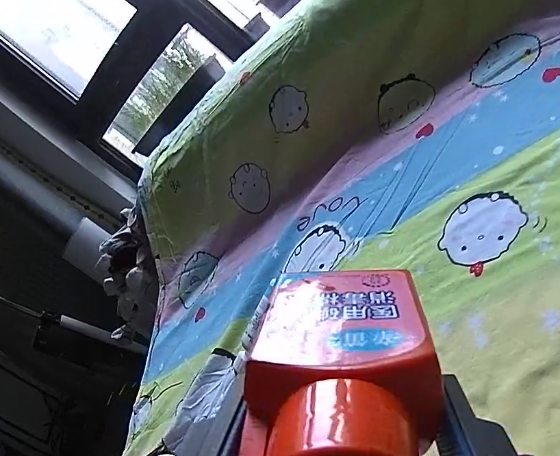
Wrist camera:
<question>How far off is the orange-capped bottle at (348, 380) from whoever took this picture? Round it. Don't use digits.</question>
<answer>Nine centimetres</answer>
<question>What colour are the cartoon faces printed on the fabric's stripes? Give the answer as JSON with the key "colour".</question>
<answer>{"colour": "white"}</answer>
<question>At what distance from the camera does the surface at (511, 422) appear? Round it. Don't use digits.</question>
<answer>Nineteen centimetres</answer>
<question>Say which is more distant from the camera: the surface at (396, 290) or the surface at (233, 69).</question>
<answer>The surface at (233, 69)</answer>
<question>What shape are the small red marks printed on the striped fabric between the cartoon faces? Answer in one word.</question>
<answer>Heart</answer>
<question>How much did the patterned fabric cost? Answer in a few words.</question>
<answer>Can't tell from the photo.</answer>
